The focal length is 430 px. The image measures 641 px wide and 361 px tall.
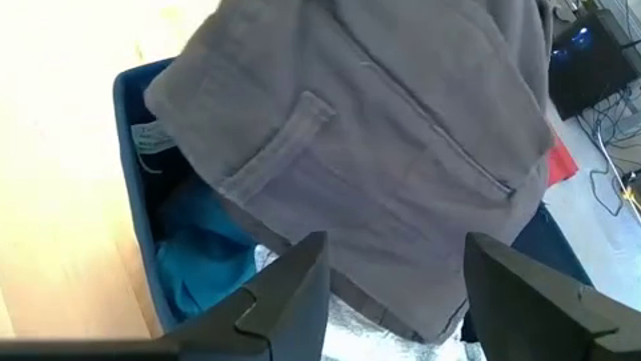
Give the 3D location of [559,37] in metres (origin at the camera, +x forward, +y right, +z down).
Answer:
(2.470, 1.439, -0.861)

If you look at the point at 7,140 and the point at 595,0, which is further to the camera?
the point at 595,0

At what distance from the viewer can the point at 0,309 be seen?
1.299 ft

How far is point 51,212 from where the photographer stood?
0.444 metres

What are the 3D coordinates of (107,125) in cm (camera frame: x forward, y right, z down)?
(50.5, -23.8, -6.1)

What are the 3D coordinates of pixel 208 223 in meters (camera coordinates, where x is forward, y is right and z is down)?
(0.314, -0.079, 0.031)

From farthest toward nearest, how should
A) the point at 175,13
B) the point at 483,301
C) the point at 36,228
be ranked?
the point at 175,13 → the point at 36,228 → the point at 483,301

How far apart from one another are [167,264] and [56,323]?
7.30 inches

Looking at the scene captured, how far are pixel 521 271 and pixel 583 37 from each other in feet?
9.362

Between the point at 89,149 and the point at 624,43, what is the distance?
8.896 feet

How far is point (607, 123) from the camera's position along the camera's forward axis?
107.61 inches

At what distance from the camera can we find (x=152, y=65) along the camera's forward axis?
255 millimetres

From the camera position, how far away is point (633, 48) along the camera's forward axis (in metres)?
2.269

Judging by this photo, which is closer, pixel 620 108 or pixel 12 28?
pixel 12 28

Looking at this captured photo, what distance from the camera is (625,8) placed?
2319 millimetres

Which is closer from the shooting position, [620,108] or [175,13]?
[175,13]

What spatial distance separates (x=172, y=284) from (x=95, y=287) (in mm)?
190

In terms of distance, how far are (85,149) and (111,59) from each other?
5.03 inches

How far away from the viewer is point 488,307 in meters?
0.088

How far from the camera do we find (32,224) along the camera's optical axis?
0.433 metres

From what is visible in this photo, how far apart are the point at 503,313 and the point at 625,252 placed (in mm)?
2806

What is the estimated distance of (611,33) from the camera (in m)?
2.250

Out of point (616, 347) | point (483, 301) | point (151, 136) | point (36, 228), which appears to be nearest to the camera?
point (616, 347)
